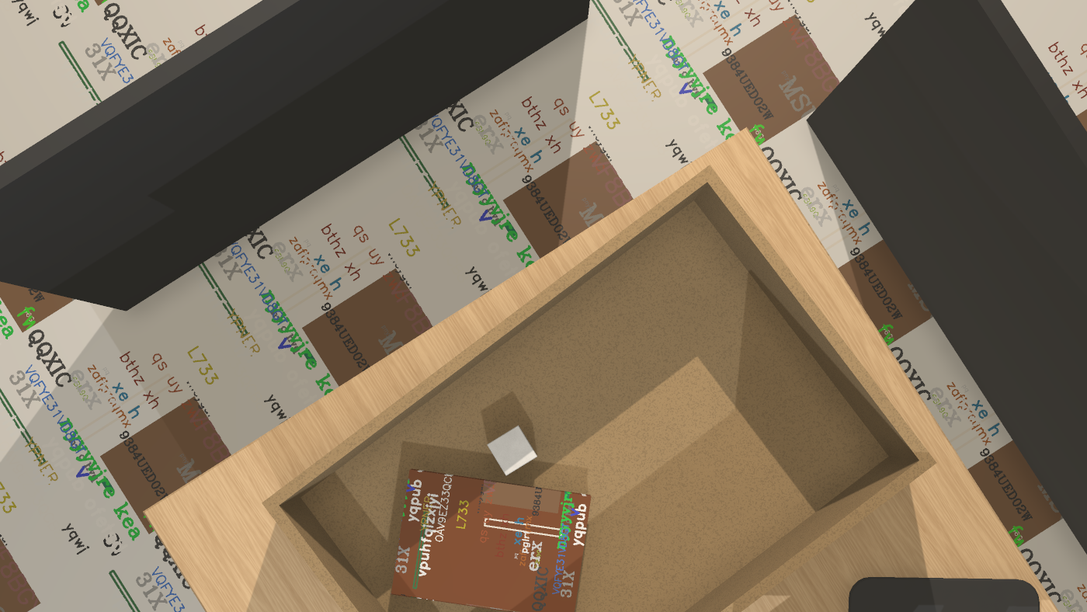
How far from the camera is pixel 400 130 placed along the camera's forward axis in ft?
11.532

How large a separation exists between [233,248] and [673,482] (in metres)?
1.156

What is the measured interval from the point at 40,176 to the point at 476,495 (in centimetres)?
62.3

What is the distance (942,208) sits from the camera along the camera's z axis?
9.970 feet

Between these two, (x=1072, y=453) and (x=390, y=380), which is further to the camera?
(x=1072, y=453)

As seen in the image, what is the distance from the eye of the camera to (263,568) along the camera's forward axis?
2.651 metres

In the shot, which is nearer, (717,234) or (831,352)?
(831,352)

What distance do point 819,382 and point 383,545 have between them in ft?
1.775

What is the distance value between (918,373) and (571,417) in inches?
41.82

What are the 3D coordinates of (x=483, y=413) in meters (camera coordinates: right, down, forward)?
(-0.070, 0.125, 2.656)

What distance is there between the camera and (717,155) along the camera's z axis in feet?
8.769

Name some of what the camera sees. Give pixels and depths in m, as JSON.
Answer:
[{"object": "book", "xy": [490, 544], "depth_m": 2.614}]

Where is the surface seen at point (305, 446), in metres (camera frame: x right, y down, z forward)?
(-0.277, 0.163, 2.658)

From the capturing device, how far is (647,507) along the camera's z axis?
265.1cm

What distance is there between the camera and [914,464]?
2.440 metres

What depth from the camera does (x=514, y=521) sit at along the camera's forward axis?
2615 mm

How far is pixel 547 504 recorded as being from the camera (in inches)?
102.99

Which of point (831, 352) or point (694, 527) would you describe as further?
point (694, 527)
